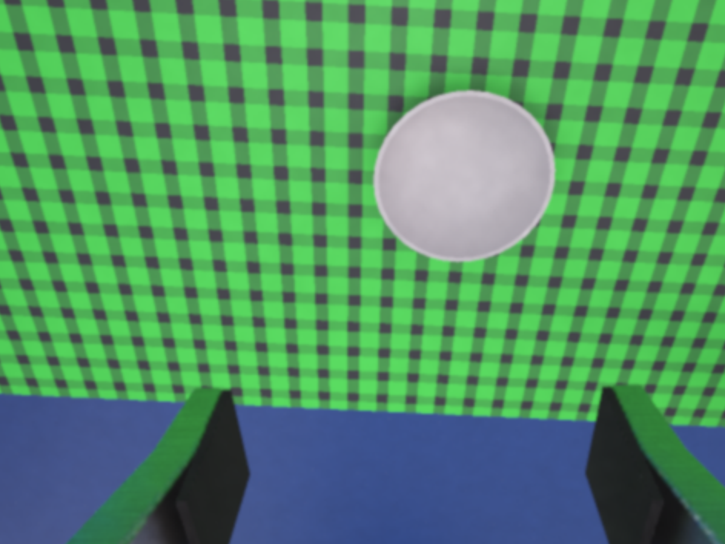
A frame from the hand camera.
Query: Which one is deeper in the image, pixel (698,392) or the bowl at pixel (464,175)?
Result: Pixel (698,392).
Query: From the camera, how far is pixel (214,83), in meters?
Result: 0.398 m.
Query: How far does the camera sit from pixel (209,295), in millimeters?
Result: 488 mm.
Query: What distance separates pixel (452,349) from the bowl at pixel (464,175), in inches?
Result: 6.4 in.
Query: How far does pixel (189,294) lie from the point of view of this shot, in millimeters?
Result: 488 mm.
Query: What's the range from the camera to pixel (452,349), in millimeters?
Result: 500 mm.
